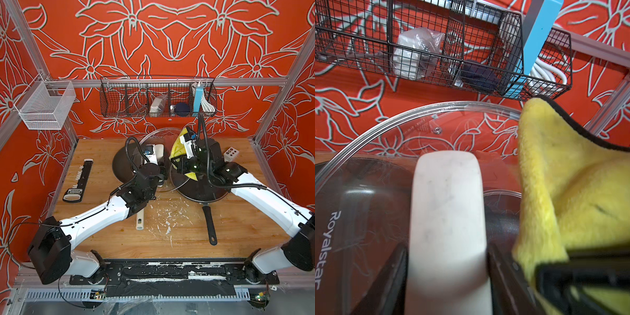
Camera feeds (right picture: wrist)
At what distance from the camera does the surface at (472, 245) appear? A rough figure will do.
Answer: I'd say 3 inches.
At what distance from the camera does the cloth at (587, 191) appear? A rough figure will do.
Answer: I'd say 4 inches.
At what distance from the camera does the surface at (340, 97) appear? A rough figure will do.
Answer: I'd say 15 inches.
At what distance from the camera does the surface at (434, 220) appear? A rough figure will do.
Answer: I'd say 3 inches.
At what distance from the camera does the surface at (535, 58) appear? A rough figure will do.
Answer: I'd say 13 inches.
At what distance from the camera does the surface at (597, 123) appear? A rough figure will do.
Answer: I'd say 27 inches.
